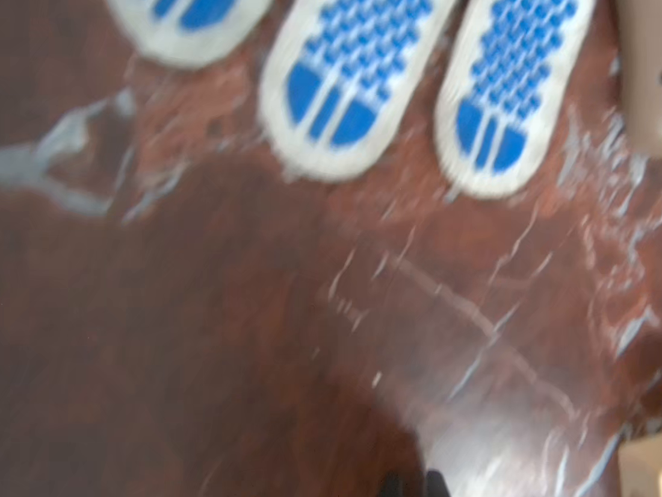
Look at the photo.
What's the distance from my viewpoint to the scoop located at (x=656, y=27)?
Approximately 8.8 cm.

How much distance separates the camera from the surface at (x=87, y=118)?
It's about 9.3 cm away.

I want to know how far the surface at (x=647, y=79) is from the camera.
9.0 cm, roughly.

